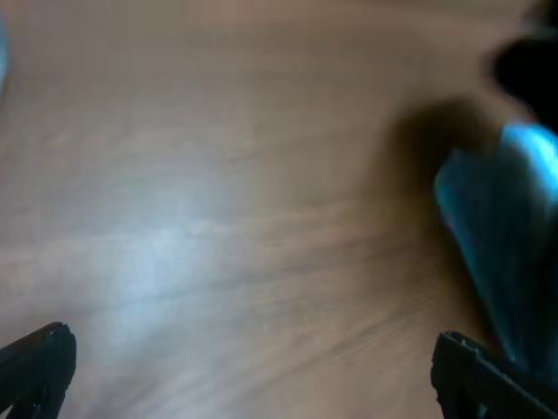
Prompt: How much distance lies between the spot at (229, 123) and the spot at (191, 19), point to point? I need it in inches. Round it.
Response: Approximately 7in.

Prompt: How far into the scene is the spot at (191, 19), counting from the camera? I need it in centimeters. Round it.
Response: Approximately 53cm.

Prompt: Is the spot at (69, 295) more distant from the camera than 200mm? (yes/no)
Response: Yes.

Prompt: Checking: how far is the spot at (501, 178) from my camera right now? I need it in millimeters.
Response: Approximately 680mm.

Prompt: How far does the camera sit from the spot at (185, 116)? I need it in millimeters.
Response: Approximately 488mm.

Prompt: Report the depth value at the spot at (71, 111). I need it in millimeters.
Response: Approximately 426mm.

